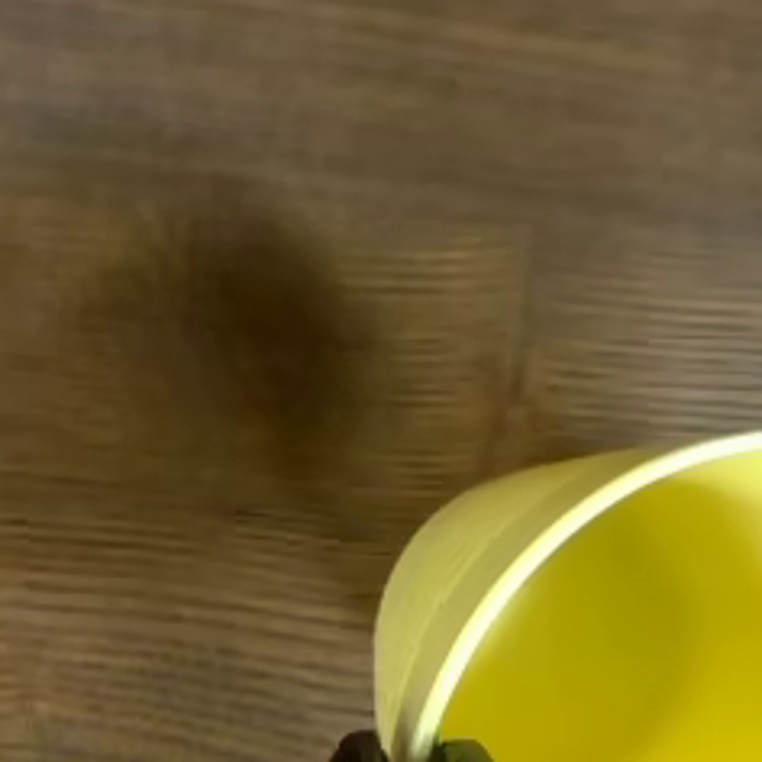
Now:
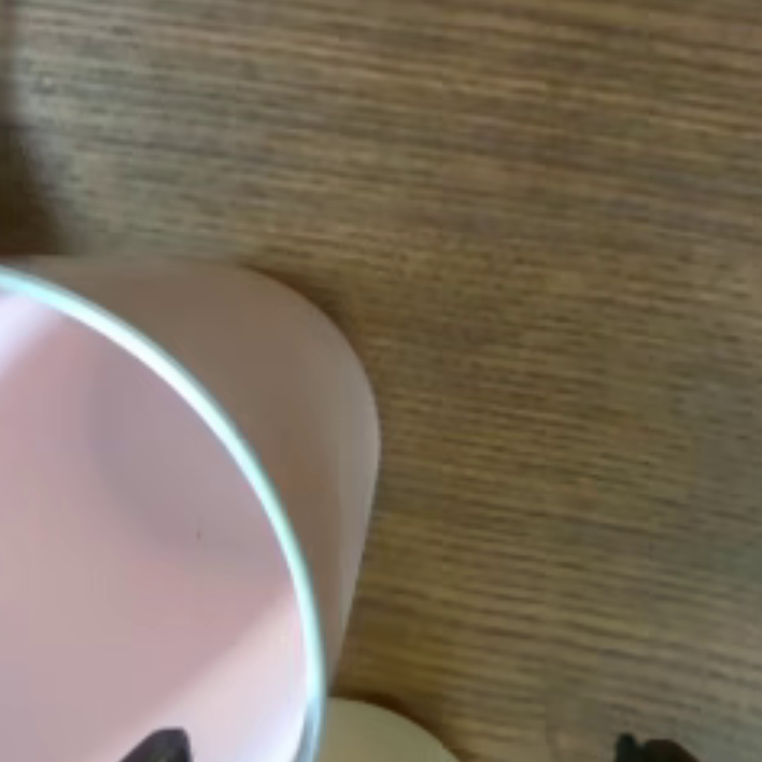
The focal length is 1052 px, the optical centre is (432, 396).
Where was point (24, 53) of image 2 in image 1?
out of view
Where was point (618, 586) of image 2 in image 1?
[67, 538]
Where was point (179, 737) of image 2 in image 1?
on the gripper
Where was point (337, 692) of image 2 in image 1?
out of view
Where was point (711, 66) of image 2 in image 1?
[77, 13]
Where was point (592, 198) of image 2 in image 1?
out of view
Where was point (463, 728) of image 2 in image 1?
out of view
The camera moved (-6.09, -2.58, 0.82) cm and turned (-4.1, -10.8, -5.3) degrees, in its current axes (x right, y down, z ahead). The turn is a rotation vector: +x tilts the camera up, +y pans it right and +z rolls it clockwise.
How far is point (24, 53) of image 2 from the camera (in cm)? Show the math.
In image 1: out of view, so can't triangulate
Depth ≈ 17.3 cm
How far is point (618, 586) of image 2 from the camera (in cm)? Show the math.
In image 1: (67, 538)
Lens distortion: small
With the camera's turn undone = (67, 538) rotated by (4.1, 10.8, 5.3) degrees = (272, 434)
Shift in x = 272 − 618 = -346 px
Pixels from centre = 272 − 432 = -160 px
Depth = (focal length × move right − pixels from centre × move ahead) ÷ shift = (1052 × (-6.09) − (-160) × 0.82) ÷ (-346) = (-6406.68 − (-131.2)) ÷ (-346) = -6275.48 ÷ (-346) = 18.1 cm
